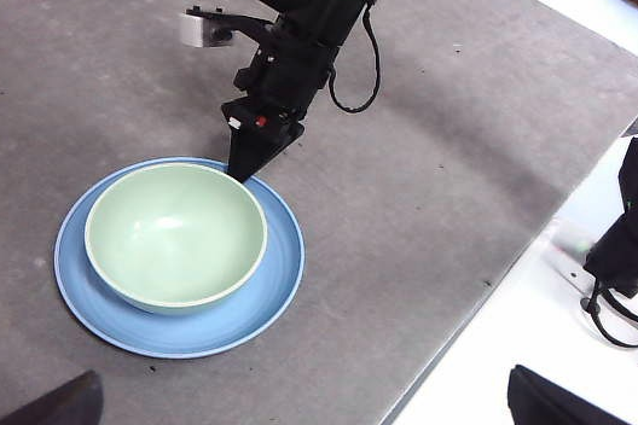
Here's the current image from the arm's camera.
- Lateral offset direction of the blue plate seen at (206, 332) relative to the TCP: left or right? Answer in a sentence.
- That's left.
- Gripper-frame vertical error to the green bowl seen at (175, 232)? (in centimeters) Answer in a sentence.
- Shift 8.7 cm down.
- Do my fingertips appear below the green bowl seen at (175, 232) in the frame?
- Yes.
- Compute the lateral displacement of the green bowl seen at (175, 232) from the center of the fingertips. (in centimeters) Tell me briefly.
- Maybe 12.1 cm to the left.
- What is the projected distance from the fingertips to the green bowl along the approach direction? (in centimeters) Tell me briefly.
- About 36.8 cm.
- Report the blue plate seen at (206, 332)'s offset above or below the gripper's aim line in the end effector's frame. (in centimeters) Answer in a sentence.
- The gripper should go 14.5 cm down.
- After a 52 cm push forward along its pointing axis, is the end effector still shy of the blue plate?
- no
